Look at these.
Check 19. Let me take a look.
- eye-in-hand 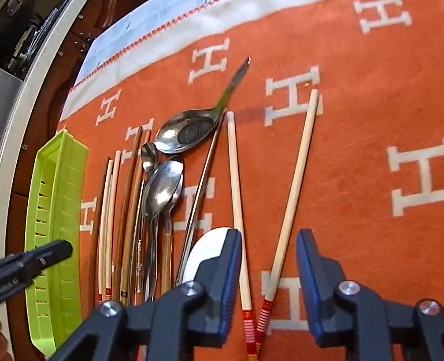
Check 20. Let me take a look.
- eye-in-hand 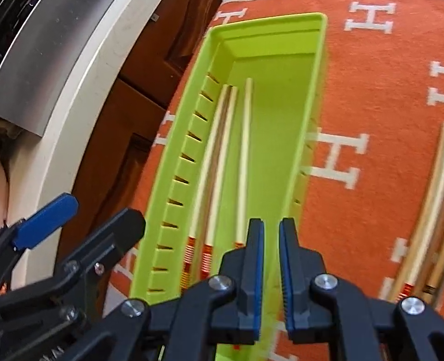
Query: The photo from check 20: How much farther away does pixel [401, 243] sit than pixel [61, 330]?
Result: ~82 millimetres.
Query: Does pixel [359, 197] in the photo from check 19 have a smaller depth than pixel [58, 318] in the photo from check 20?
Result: No.
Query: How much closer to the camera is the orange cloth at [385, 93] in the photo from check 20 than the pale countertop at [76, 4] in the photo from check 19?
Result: 323 millimetres.
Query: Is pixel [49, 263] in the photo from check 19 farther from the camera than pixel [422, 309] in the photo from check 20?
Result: Yes.
